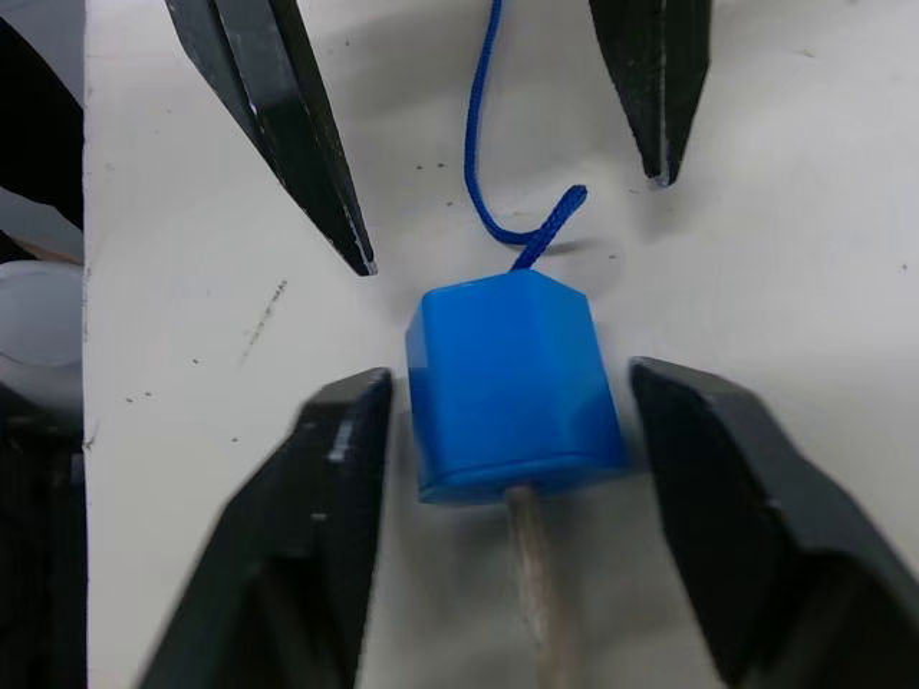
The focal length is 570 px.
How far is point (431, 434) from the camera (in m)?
0.089
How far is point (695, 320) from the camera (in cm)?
10.3
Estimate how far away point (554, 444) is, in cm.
8.1
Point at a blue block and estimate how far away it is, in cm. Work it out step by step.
Pixel: (511, 401)
Edges: (478, 280), (524, 483)
Apparent span = sqrt((524 - 478)^2 + (483 - 280)^2) = 208 px
True span: about 3.3 cm
Depth = focal length * true span / apparent span = 570 * 3.3 / 208 = 9.0 cm
